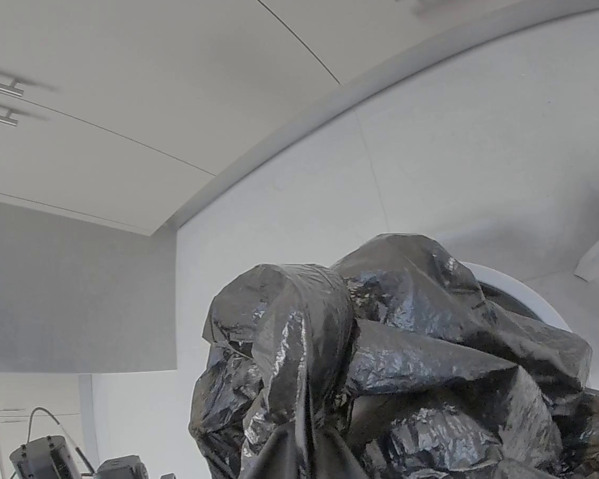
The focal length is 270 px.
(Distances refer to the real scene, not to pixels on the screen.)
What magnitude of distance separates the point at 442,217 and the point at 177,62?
0.49 m

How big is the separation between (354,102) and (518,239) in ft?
1.40

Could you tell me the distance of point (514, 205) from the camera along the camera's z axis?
34.8 cm

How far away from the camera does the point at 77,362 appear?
566 mm

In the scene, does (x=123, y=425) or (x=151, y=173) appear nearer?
(x=151, y=173)

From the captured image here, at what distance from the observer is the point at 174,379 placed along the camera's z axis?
31.51 inches

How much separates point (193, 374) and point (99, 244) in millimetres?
489

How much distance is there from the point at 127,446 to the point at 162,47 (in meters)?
1.56

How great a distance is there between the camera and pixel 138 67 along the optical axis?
1.225 feet

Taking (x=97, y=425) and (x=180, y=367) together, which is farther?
(x=97, y=425)

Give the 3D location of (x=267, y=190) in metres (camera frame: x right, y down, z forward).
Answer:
(-0.084, -0.129, 0.724)

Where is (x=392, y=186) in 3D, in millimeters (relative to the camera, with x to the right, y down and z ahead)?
(168, -99, 491)

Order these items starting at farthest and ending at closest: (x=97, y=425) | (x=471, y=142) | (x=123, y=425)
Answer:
1. (x=97, y=425)
2. (x=123, y=425)
3. (x=471, y=142)

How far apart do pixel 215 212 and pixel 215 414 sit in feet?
2.37

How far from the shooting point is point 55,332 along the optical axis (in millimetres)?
550

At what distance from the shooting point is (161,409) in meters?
0.81

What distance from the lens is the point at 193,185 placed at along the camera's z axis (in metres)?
0.68

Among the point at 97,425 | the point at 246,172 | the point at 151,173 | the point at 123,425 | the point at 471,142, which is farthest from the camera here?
the point at 97,425

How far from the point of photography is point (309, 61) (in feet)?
1.38

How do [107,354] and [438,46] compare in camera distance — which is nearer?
[438,46]

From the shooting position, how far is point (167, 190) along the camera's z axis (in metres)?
0.69

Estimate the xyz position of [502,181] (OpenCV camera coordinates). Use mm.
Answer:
(309, -99, 367)

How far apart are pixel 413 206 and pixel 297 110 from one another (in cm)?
28.0
